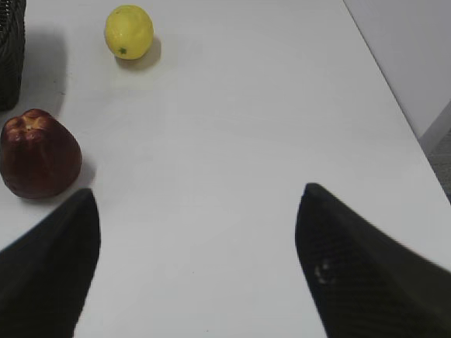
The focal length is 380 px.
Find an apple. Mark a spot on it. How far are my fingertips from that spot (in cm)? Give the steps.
Where the fingertips would meet: pixel (200, 217), depth ≈ 12.1 cm
Apple: pixel (39, 152), depth ≈ 32.0 cm
Ahead = object depth - fingertip depth = 32.0 - 12.1 = 19.9 cm
Right of the fingertips ≈ -13.6 cm
Down from the fingertips ≈ -1.3 cm
Total distance = √(ahead² + right² + down²) = √(19.9² + (-13.6)² + (-1.3)²) = 24.1 cm
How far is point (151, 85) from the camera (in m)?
0.466
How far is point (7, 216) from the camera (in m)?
0.358
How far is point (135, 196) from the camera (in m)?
0.372
